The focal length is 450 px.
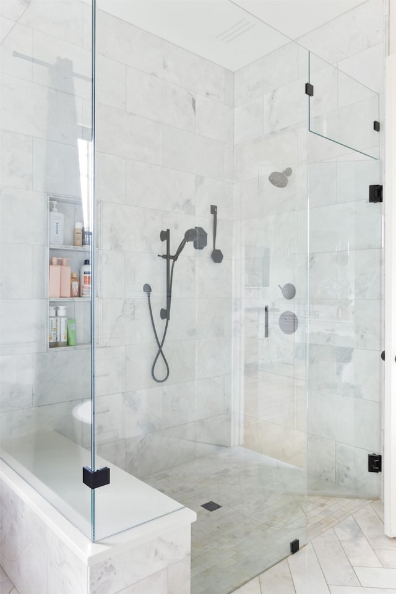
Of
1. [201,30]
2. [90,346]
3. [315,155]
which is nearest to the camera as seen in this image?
[90,346]

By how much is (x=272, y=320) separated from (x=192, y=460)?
62 centimetres

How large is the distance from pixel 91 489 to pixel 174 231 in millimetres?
832

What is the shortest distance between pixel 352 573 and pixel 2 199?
2.09 m

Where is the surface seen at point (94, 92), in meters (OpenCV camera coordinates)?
(-0.30, -0.59, 1.29)

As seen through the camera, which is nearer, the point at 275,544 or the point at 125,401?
the point at 125,401

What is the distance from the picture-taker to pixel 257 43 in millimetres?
1589

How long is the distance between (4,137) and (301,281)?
1357 mm

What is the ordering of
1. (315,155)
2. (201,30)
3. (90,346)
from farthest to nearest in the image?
1. (315,155)
2. (201,30)
3. (90,346)

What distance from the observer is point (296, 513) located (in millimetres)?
1887

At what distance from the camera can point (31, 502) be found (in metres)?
1.53

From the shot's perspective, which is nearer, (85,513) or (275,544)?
(85,513)

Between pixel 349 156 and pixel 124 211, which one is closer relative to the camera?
pixel 124 211

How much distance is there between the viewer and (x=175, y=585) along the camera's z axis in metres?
1.41

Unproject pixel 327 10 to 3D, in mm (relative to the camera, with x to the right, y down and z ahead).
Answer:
(713, -1582, 2465)

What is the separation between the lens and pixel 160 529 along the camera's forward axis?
4.46ft

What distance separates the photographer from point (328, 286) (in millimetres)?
2461

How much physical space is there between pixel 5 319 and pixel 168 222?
807 mm

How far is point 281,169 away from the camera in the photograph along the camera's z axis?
1.78 metres

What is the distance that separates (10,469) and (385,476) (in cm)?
169

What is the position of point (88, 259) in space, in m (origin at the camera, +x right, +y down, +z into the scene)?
(-0.31, -0.11, 1.28)

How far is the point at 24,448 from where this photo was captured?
171cm

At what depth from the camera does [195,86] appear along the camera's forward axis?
1.54 metres
